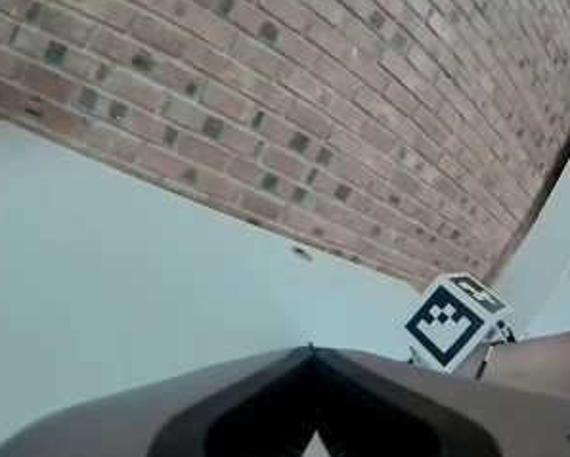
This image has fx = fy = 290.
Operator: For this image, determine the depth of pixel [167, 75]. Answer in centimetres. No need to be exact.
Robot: 53 centimetres
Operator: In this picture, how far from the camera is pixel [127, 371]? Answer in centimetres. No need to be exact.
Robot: 24 centimetres
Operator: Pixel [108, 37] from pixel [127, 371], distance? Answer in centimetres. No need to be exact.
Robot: 59 centimetres
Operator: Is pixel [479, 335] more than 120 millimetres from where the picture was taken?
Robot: yes
